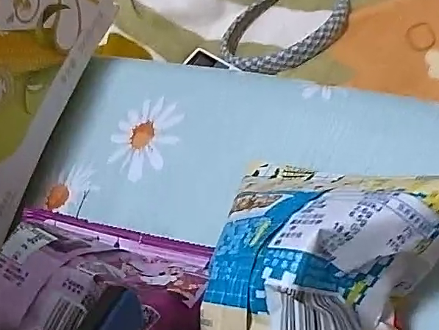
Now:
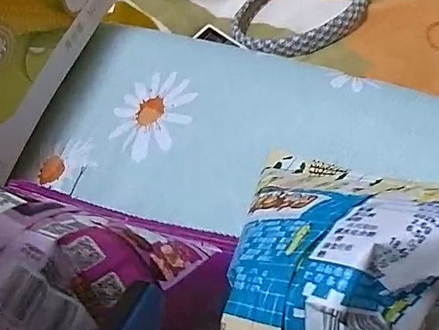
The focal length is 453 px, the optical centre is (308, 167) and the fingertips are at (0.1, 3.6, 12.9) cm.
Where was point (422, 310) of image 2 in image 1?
[383, 290]
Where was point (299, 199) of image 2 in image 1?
[266, 199]
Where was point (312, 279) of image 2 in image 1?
[269, 264]
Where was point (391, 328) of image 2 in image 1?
[354, 308]
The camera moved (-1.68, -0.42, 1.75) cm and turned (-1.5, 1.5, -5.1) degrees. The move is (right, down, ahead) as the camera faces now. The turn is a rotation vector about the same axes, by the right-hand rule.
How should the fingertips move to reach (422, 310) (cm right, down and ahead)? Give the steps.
In image 1: (383, 290)
Lens distortion: noticeable, but triangulation still works here
Corrected for the turn = (383, 290) rotated by (1.5, -1.5, 5.1) degrees = (360, 283)
Parallax in x = 360 - 422 = -62 px
Pixels from centre = 360 - 308 = 52 px
Depth = (focal length · move right - pixels from centre · move ahead) / parallax = (453 · (-1.68) - 52 · 1.75) / (-62) = (-761.04 - 91) / (-62) = -852.04 / (-62) = 13.7 cm
Right of the camera ≈ 3.6 cm
Down from the camera ≈ 4.6 cm
From the fingertips = (right, down, depth) - fingertips = (3.6, 4.6, 13.7) - (0.1, 3.6, 12.9) = (3.5, 1.0, 0.8) cm
Is that point where the fingertips would close? maybe
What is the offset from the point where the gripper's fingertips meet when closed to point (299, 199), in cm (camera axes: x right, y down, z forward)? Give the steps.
In image 1: (266, 199)
Lens distortion: small
Corrected for the turn = (266, 199) rotated by (1.5, -1.5, 5.1) degrees = (252, 183)
Parallax in x = 252 - 299 = -47 px
Pixels from centre = 252 - 308 = -56 px
Depth = (focal length · move right - pixels from centre · move ahead) / parallax = (453 · (-1.68) - (-56) · 1.75) / (-47) = (-761.04 - (-98)) / (-47) = -663.04 / (-47) = 14.1 cm
Right of the camera = (x - centre x) · depth / focal length = (299 - 308) · 14.1 / 453 = -0.3 cm
Down from the camera = (y - centre y) · depth / focal length = (199 - 167) · 14.1 / 453 = 1.0 cm
From the fingertips = (right, down, depth) - fingertips = (-0.3, 1.0, 14.1) - (0.1, 3.6, 12.9) = (-0.4, -2.6, 1.2) cm
Is that point where the fingertips would close? no
